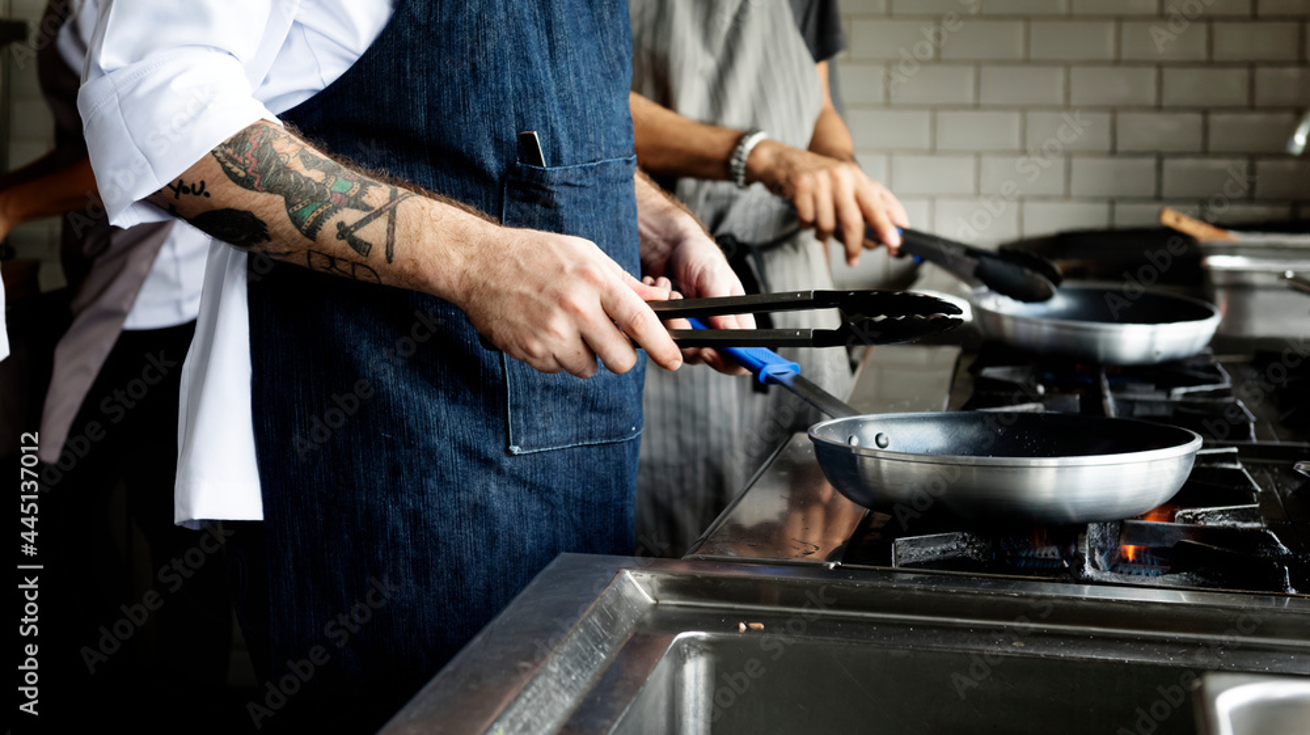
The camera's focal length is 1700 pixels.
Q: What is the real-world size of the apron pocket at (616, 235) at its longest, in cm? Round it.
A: about 21 cm
